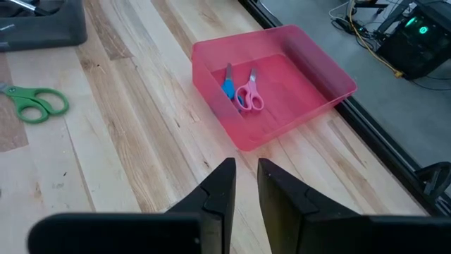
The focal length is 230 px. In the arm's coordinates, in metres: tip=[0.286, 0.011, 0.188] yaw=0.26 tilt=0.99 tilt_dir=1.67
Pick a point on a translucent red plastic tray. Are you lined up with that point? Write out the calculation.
Translucent red plastic tray: at (304, 84)
Going straight down, the gripper lands at: (193, 239)
Gap right in the image: about 0.209 m
Gap up in the image: about 0.306 m
Image right, in the arm's axes = (cos(yaw), sin(yaw)) = (cos(0.26), sin(0.26)) = (0.966, 0.257)
Image up, in the arm's axes = (-sin(yaw), cos(yaw)) = (-0.257, 0.966)
Move = gap right * image right + gap up * image up = 0.209 * (0.966, 0.257) + 0.306 * (-0.257, 0.966) = (0.123, 0.349) m
New position = tip + move = (0.286, 0.011) + (0.123, 0.349) = (0.409, 0.360) m
Length of the move = sqrt(0.123^2 + 0.349^2) = 0.370 m
Lined up (within 0.02 m)? 0.370 >= 0.02, so no
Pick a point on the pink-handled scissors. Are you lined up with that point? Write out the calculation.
Pink-handled scissors: at (254, 103)
Going straight down, the gripper lands at: (193, 239)
Gap right in the image: about 0.090 m
Gap up in the image: about 0.226 m
Image right, in the arm's axes = (cos(yaw), sin(yaw)) = (cos(0.26), sin(0.26)) = (0.966, 0.257)
Image up, in the arm's axes = (-sin(yaw), cos(yaw)) = (-0.257, 0.966)
Move = gap right * image right + gap up * image up = 0.090 * (0.966, 0.257) + 0.226 * (-0.257, 0.966) = (0.029, 0.241) m
New position = tip + move = (0.286, 0.011) + (0.029, 0.241) = (0.315, 0.252) m
Length of the move = sqrt(0.029^2 + 0.241^2) = 0.243 m
Lined up (within 0.02 m)? 0.243 >= 0.02, so no
